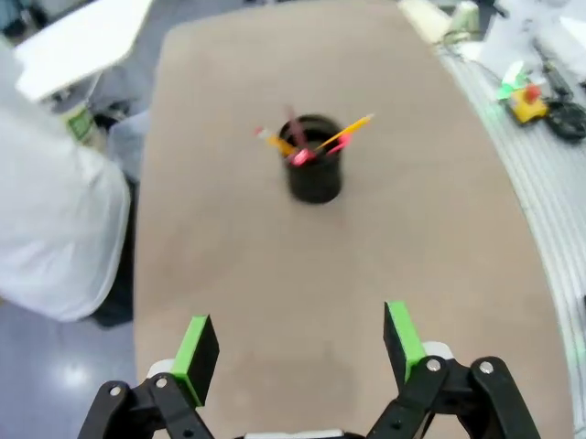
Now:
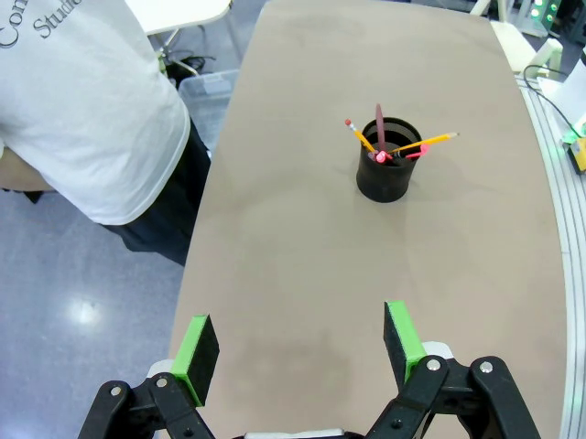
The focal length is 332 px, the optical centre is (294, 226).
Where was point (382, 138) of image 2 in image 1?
[301, 139]
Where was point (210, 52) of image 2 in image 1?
[133, 93]
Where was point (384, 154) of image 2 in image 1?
[303, 154]
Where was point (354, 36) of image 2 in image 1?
[262, 43]
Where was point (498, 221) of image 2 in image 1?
[446, 193]
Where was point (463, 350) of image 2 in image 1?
[442, 335]
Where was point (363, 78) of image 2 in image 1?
[276, 82]
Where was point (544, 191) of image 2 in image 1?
[488, 151]
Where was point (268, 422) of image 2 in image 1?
out of view
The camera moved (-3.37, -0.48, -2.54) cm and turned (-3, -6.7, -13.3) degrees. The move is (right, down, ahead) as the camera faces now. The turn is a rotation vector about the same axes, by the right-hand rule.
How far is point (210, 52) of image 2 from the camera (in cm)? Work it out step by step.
Same point in image 1: (133, 93)
Lens distortion: too large to triangulate
Depth ~ 210.7 cm
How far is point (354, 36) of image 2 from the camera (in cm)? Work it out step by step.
Same point in image 1: (262, 43)
Lens distortion: too large to triangulate
Depth ~ 64.8 cm
